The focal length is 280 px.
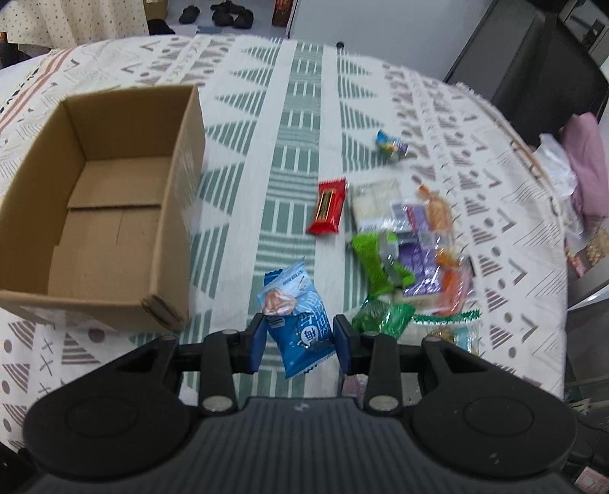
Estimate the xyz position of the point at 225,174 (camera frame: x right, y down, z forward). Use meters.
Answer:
(-0.080, -0.085, 0.289)

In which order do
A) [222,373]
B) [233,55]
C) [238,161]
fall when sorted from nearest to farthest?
[222,373]
[238,161]
[233,55]

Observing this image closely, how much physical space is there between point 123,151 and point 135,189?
0.179ft

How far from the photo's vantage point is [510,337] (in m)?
0.268

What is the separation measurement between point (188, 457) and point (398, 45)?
1.693 m

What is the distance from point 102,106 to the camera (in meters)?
0.197

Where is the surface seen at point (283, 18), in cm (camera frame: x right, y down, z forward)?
(-10.6, -145.3, 130.2)

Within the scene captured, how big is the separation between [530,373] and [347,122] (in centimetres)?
42.7

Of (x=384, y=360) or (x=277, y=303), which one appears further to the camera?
(x=277, y=303)

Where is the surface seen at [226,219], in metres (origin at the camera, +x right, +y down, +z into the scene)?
(-0.071, -0.032, 0.264)

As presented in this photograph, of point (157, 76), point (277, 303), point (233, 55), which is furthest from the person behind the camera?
point (233, 55)

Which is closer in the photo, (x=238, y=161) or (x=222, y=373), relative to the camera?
(x=222, y=373)

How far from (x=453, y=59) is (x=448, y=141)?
1.327 meters

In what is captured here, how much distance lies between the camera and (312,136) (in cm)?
34.1

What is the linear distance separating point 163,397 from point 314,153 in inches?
12.35

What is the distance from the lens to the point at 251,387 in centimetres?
20.9

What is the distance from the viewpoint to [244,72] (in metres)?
0.389

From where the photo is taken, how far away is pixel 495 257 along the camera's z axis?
1.038ft

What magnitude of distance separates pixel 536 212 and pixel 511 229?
69 millimetres

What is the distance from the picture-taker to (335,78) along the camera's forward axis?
0.418 meters

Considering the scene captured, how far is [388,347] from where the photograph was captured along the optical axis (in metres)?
0.090

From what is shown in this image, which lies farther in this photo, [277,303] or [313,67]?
[313,67]

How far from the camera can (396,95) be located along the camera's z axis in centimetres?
42.7
